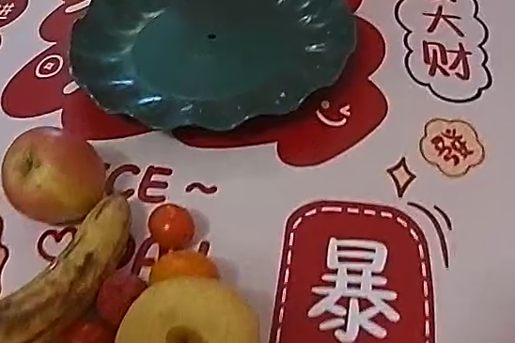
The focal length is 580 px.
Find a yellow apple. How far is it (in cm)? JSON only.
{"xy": [185, 341], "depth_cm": 27.1}
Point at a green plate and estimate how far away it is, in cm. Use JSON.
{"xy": [216, 39], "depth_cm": 47.7}
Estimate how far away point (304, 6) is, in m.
0.483
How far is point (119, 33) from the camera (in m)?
0.491
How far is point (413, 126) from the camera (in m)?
0.409
